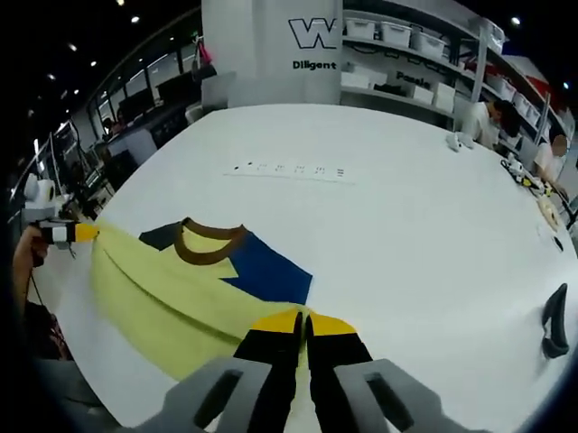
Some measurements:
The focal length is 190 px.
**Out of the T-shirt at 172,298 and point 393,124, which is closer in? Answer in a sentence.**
Looking at the T-shirt at 172,298 and point 393,124, the camera sits closer to the T-shirt at 172,298.

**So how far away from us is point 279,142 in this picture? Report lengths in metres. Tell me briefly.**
Point 279,142 appears at a camera distance of 0.473 metres.

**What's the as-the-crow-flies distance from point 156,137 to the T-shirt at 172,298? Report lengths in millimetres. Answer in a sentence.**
The distance from point 156,137 to the T-shirt at 172,298 is 2131 millimetres.

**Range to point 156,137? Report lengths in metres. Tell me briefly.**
Measured from the camera, point 156,137 is 1.434 metres away.

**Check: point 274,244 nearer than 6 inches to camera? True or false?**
false

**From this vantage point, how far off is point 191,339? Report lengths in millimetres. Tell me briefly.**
The camera is separated from point 191,339 by 148 millimetres.

